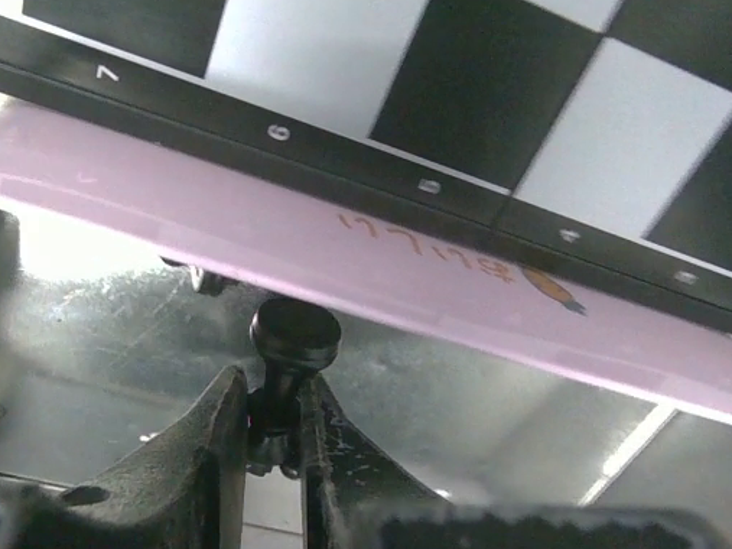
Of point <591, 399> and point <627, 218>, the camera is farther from point <591, 399>.
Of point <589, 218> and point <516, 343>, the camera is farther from point <589, 218>.
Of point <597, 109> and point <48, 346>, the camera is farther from point <48, 346>.
